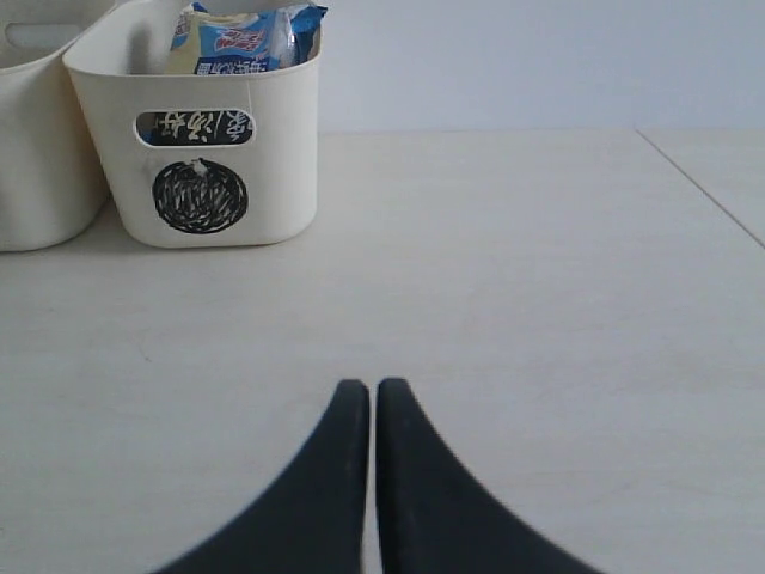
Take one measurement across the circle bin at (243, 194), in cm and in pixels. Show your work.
Actual size ≈ 15.6 cm
Opposite edges: (89, 123), (317, 123)
Apparent size = 317 - 89 = 228 px
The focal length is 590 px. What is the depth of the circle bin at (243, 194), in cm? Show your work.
Depth = focal length * actual size / apparent size = 590 * 15.6 / 228 = 40.4 cm
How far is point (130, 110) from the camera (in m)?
0.389
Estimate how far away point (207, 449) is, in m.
0.315
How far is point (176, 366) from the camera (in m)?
0.365
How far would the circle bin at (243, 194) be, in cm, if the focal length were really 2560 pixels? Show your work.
Depth = focal length * actual size / apparent size = 2560 * 15.6 / 228 = 175.2 cm
